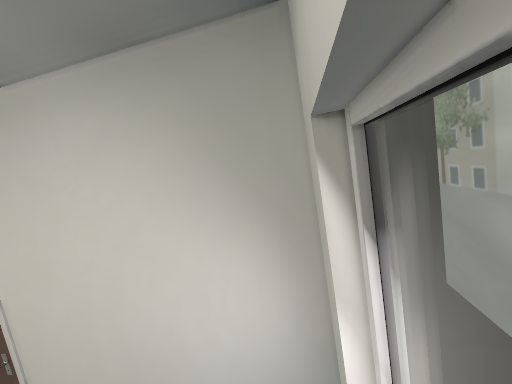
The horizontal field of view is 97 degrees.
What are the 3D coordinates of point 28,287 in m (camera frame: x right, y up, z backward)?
(-1.333, -0.559, -1.323)

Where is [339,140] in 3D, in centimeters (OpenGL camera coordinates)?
(22.0, 13.6, -59.5)

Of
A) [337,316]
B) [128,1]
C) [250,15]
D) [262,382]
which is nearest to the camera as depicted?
[337,316]

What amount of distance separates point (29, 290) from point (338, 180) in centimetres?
181.4

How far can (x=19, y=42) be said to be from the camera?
856mm

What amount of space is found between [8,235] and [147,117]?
3.679 feet

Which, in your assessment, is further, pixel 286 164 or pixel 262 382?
pixel 262 382

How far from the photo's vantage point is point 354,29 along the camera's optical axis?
0.659 feet

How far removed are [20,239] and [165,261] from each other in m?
0.90

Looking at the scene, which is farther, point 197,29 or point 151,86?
point 151,86

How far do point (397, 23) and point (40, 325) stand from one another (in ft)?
6.75

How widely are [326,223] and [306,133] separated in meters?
0.42

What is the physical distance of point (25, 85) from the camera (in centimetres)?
112.4

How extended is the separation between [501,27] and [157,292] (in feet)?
4.49

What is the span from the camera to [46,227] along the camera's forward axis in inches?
48.53

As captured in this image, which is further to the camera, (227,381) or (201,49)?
(227,381)

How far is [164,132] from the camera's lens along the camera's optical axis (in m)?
1.03

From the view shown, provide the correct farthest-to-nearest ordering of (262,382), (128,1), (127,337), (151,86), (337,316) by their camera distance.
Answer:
(127,337) → (262,382) → (151,86) → (128,1) → (337,316)

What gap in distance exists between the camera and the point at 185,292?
3.724 feet

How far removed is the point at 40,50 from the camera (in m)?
0.92

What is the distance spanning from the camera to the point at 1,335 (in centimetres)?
142.8

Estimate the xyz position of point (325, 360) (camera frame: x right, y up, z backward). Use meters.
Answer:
(0.324, -0.786, -1.053)

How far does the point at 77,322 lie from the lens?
1295 mm
